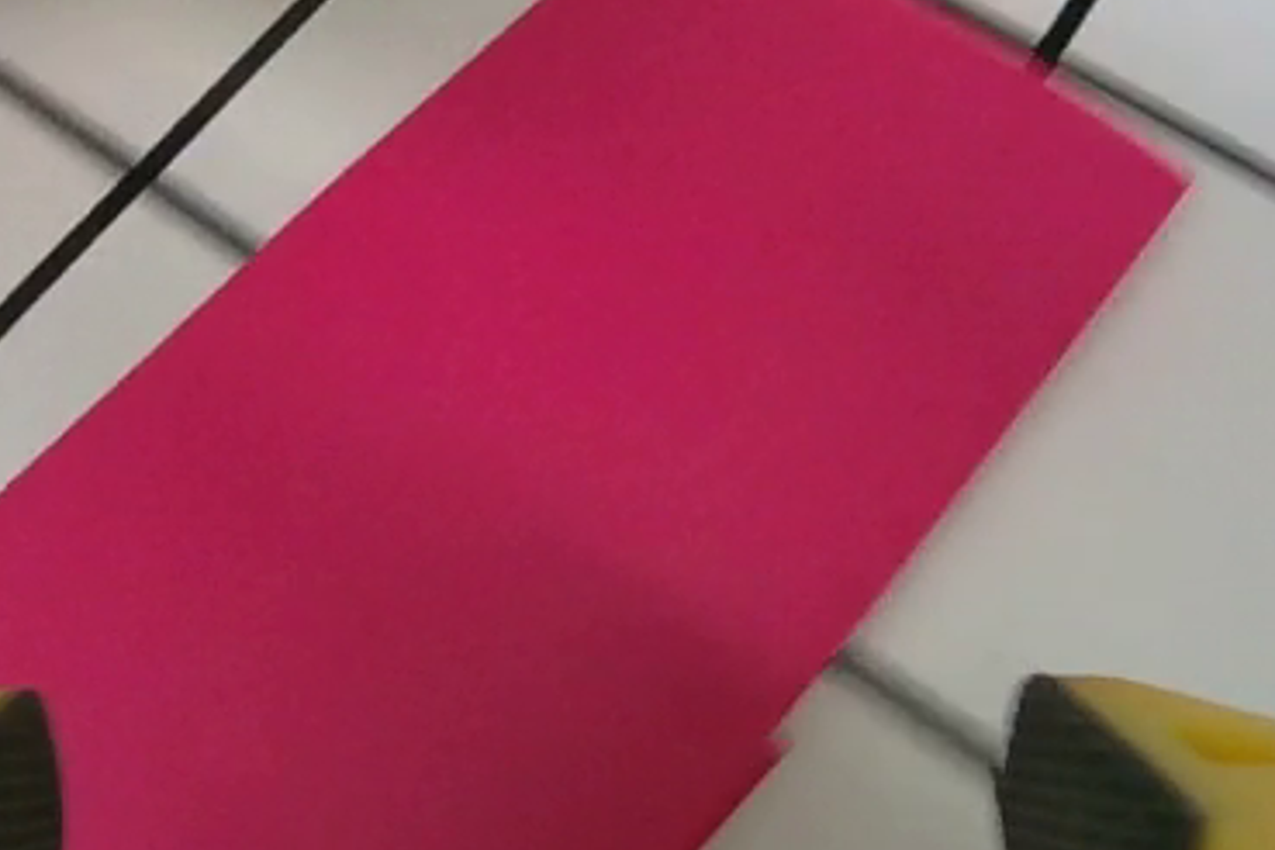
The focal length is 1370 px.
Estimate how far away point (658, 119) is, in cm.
20.8
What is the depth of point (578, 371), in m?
0.189
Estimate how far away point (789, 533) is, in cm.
17.9
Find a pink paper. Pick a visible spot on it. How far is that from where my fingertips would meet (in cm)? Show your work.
Where the fingertips would meet: at (533, 760), depth ≈ 9.3 cm
Pink paper: at (423, 596), depth ≈ 17.5 cm
Ahead = object depth − fingertip depth = 17.5 − 9.3 = 8.2 cm
Right of the fingertips ≈ -1.2 cm
Down from the fingertips ≈ 0.9 cm
Straight-line distance = √(ahead² + right² + down²) = √(8.2² + (-1.2)² + 0.9²) = 8.3 cm
